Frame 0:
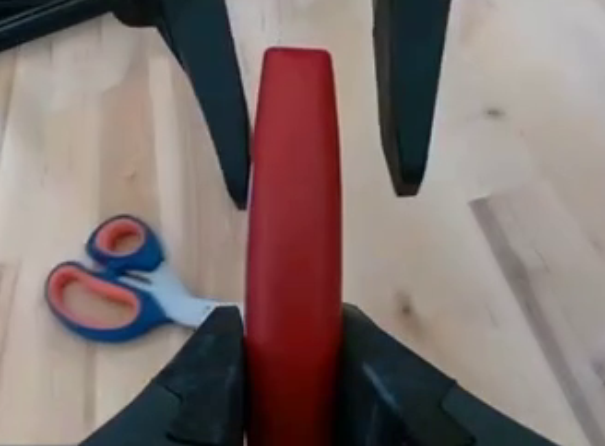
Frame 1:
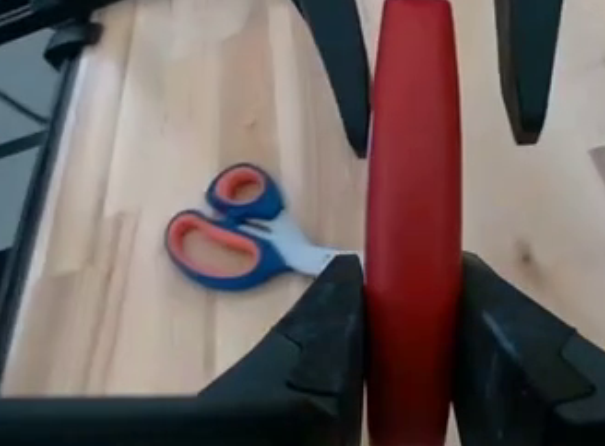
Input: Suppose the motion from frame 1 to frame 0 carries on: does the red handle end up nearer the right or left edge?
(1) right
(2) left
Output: 2
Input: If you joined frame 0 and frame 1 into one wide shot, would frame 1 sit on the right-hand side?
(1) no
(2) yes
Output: 1
